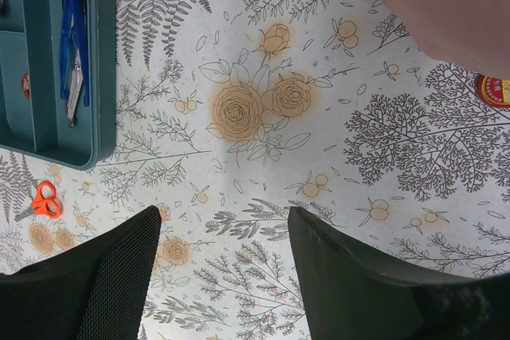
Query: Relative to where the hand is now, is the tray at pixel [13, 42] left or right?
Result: left
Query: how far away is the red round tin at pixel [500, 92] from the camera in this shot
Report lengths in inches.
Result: roughly 6.3 in
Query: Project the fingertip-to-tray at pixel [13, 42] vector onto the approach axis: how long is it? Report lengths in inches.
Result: roughly 8.1 in
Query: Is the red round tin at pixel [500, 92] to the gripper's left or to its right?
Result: right
